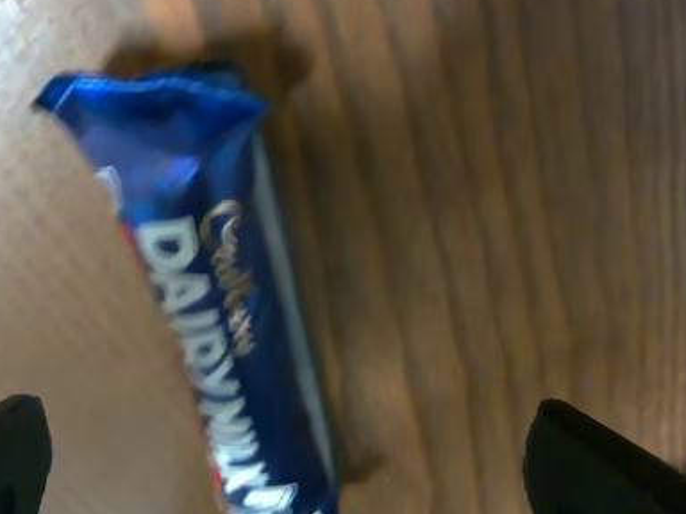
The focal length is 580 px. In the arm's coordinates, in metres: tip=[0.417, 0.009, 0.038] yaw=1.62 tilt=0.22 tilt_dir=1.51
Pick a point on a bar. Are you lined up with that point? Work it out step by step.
Bar: at (217, 331)
Going straight down, the gripper lands at: (255, 352)
Error right in the image ≈ -0.007 m
Error up in the image ≈ 0.007 m
Image right, in the arm's axes = (cos(yaw), sin(yaw)) = (cos(1.62), sin(1.62)) = (-0.049, 0.999)
Image up, in the arm's axes = (-sin(yaw), cos(yaw)) = (-0.999, -0.049)
Move = error right * image right + error up * image up = -0.007 * (-0.049, 0.999) + 0.007 * (-0.999, -0.049) = (-0.007, -0.007) m
Target = tip + move = (0.417, 0.009) + (-0.007, -0.007) = (0.410, 0.002) m
Length of the move = sqrt((-0.007)^2 + (-0.007)^2) = 0.010 m
Lined up (within 0.02 m)? 0.010 < 0.02, so yes
